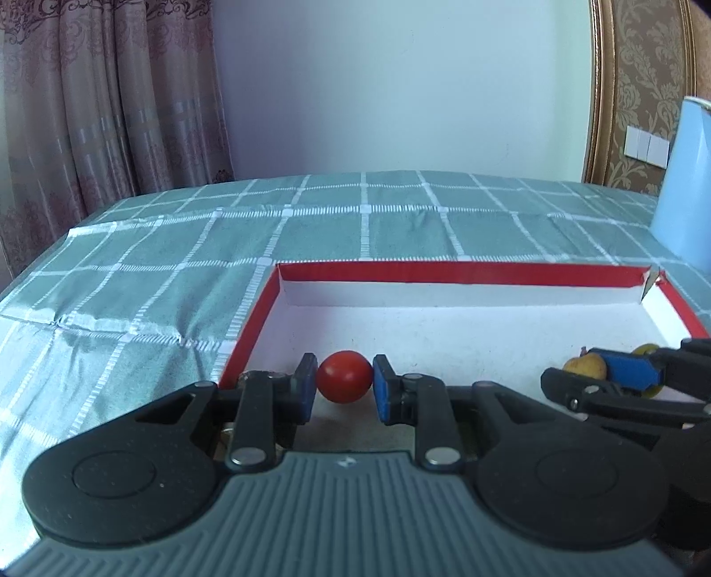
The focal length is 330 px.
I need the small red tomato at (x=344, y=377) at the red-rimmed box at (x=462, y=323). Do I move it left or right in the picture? Right.
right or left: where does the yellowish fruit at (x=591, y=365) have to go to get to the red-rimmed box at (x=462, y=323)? Left.
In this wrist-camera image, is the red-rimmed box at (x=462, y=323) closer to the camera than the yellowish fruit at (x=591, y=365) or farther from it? Farther.
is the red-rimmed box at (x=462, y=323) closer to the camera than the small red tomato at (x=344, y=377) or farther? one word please Farther.
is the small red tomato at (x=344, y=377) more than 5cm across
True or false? False.
